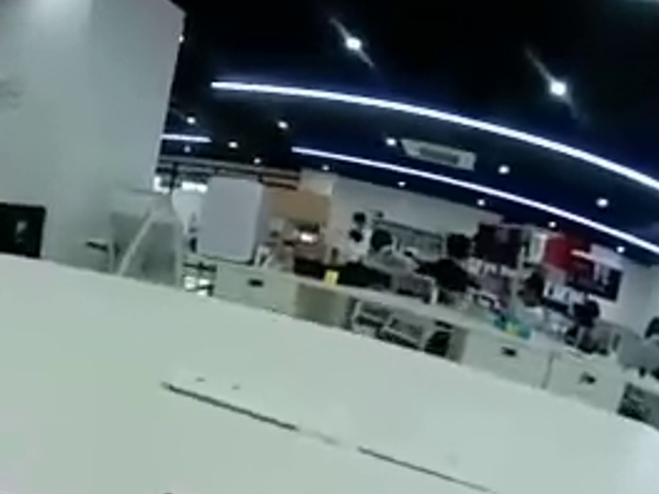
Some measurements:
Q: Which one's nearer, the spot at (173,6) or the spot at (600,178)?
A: The spot at (173,6)
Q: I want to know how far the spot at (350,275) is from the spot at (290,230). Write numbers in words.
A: Forty-seven centimetres
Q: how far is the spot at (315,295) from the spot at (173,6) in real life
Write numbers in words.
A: Two hundred forty-one centimetres
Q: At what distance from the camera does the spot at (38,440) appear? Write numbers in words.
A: Twenty-six centimetres
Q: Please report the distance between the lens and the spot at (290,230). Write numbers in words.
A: Three hundred one centimetres
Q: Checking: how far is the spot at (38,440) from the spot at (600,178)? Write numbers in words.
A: Six hundred thirty-four centimetres
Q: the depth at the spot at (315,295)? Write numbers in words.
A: Two hundred fifty-six centimetres
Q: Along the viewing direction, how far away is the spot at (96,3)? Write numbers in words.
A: Two hundred sixty-eight centimetres
